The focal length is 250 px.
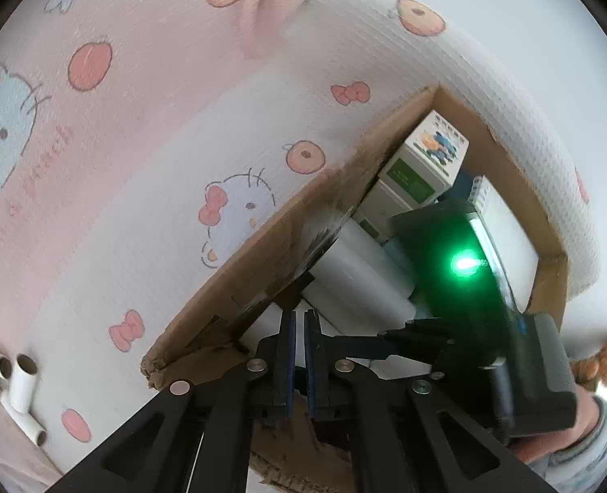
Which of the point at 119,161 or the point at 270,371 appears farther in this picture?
the point at 119,161

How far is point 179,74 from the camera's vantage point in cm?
26.8

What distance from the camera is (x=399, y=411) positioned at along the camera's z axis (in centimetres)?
6.3

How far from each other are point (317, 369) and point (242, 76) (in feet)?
1.38

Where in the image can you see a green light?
[465,263]

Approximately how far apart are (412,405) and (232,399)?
0.06 m

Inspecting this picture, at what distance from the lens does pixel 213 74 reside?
30.4cm

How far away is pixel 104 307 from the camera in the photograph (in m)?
0.25

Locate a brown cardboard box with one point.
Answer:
(267, 251)

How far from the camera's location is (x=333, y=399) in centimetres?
6.7

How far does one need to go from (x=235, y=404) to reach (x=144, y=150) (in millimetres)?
371

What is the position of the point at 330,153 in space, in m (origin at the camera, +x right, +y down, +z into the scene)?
(0.037, -0.128, 0.324)

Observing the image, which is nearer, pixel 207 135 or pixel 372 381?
pixel 372 381

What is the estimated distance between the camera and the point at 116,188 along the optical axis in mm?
282

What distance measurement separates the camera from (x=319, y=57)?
0.964ft

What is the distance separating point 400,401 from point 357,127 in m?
0.35

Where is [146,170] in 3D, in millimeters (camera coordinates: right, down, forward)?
(-223, -110, 293)

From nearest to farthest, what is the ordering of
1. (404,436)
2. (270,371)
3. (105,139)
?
(404,436), (270,371), (105,139)

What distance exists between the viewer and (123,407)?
0.689ft

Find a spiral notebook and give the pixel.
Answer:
[506,230]
